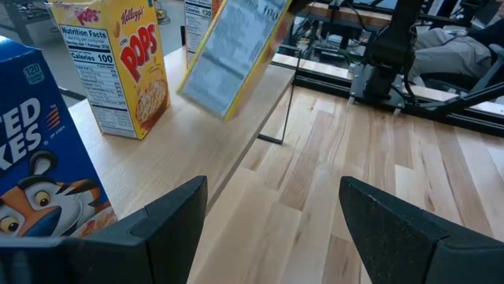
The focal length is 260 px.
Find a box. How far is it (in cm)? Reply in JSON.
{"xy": [109, 30], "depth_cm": 17.6}
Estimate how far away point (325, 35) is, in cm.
302.8
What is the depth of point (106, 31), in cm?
17.6
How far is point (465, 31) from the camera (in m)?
1.46
